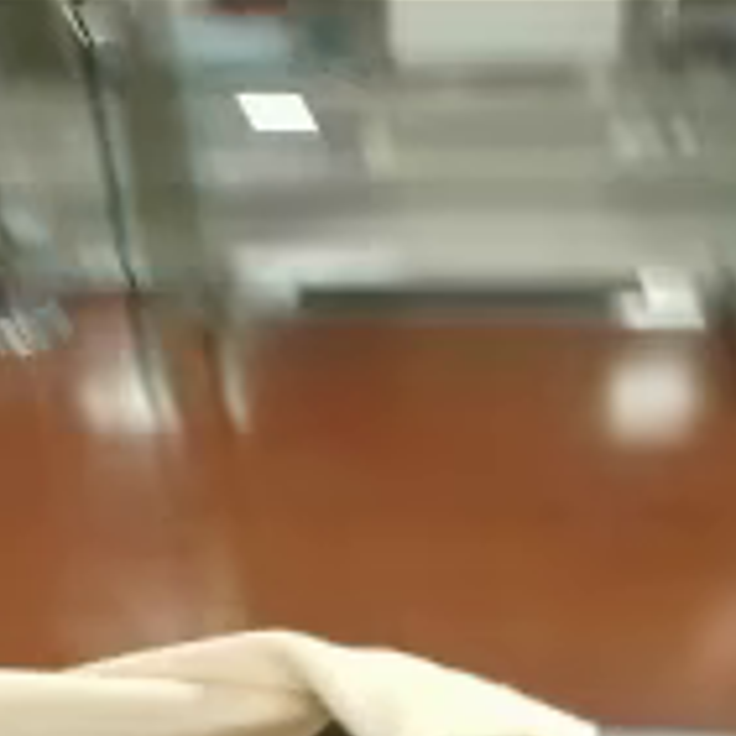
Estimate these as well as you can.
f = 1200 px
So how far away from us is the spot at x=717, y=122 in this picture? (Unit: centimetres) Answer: 112.6 cm
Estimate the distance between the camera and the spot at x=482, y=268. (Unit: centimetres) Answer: 124.0 cm
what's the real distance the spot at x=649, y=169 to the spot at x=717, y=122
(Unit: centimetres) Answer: 7.4 cm
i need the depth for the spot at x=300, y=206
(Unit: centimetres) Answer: 122.3 cm
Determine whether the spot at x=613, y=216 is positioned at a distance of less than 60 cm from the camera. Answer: no
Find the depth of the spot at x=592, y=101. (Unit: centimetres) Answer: 113.5 cm
